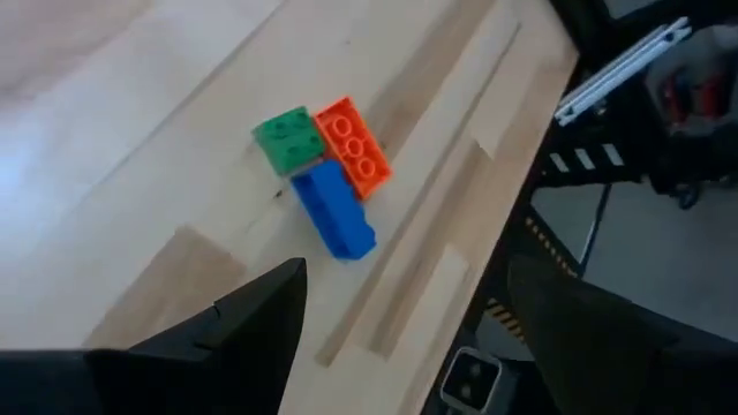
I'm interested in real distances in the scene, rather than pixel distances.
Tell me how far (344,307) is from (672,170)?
0.550m

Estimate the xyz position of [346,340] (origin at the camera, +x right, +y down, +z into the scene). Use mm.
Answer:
(-19, 93, 267)

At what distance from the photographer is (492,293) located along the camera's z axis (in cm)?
35.6

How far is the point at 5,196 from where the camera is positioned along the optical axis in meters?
0.170

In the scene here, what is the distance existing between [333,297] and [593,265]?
215.7 cm

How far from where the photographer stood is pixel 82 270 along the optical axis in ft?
0.607

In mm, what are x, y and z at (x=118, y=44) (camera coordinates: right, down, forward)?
(-136, -89, 197)

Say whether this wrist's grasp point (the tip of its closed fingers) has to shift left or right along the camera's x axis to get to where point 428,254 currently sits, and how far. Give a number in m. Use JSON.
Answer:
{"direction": "right", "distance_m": 0.037}

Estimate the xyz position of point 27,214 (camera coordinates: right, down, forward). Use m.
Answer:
(-0.163, 0.002, 0.174)

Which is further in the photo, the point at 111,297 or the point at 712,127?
the point at 712,127

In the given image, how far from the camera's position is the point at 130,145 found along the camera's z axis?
0.199 meters

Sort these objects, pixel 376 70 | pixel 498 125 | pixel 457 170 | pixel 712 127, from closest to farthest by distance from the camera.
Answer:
pixel 376 70 < pixel 457 170 < pixel 498 125 < pixel 712 127

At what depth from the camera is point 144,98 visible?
0.665 ft

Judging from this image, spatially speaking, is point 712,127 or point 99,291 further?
point 712,127

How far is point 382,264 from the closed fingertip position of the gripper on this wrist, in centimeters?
17.9

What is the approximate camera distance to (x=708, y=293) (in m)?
1.903

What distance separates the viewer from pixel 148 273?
0.201 meters

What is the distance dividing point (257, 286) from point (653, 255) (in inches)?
100.07

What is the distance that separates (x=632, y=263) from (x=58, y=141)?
245.9 cm

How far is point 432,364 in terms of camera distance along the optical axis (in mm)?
312

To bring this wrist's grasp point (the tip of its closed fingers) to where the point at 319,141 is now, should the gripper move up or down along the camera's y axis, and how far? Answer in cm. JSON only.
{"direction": "up", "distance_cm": 6.3}

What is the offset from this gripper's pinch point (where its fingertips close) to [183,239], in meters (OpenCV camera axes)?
(-0.117, -0.003, 0.102)

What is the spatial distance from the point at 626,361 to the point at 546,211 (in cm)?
191.1

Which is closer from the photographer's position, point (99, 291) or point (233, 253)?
point (99, 291)

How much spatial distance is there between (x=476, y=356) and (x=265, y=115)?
241 millimetres

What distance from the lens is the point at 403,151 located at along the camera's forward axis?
303 mm

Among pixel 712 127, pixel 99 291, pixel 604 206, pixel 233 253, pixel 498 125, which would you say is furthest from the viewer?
pixel 604 206
